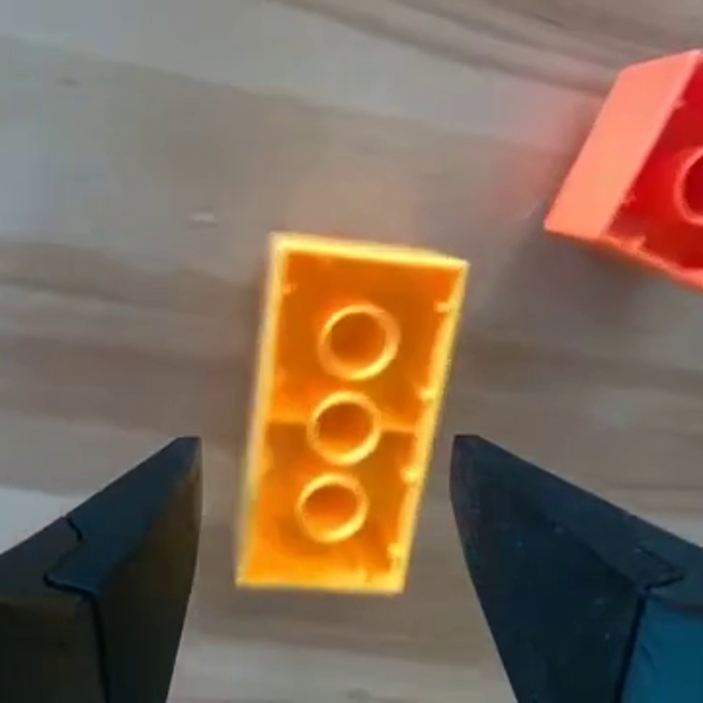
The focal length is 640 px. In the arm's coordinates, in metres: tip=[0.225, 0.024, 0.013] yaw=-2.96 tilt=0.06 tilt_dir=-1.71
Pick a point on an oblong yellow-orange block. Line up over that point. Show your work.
Oblong yellow-orange block: at (348, 414)
Where the gripper would land: (332, 447)
Error right in the picture: about 0.003 m
Error up in the picture: about 0.006 m
Picture right, in the arm's axes = (cos(yaw), sin(yaw)) = (cos(-2.96), sin(-2.96)) = (-0.984, -0.181)
Picture up, in the arm's axes = (-sin(yaw), cos(yaw)) = (0.181, -0.984)
Move = error right * picture right + error up * picture up = 0.003 * (-0.984, -0.181) + 0.006 * (0.181, -0.984) = (-0.002, -0.006) m
New position = tip + move = (0.225, 0.024) + (-0.002, -0.006) = (0.223, 0.018) m
Length of the move = sqrt((-0.002)^2 + (-0.006)^2) = 0.006 m
Lined up before moving (within 0.02 m)? 0.006 < 0.02, so yes
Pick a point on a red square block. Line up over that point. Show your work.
Red square block: at (696, 176)
Where the gripper would land: (332, 447)
Error right in the picture: about 0.064 m
Error up in the picture: about 0.047 m
Picture right, in the arm's axes = (cos(yaw), sin(yaw)) = (cos(-2.96), sin(-2.96)) = (-0.984, -0.181)
Picture up, in the arm's axes = (-sin(yaw), cos(yaw)) = (0.181, -0.984)
Move = error right * picture right + error up * picture up = 0.064 * (-0.984, -0.181) + 0.047 * (0.181, -0.984) = (-0.054, -0.058) m
New position = tip + move = (0.225, 0.024) + (-0.054, -0.058) = (0.171, -0.034) m
Length of the move = sqrt((-0.054)^2 + (-0.058)^2) = 0.079 m
Lined up before moving (within 0.02 m)? 0.079 >= 0.02, so no
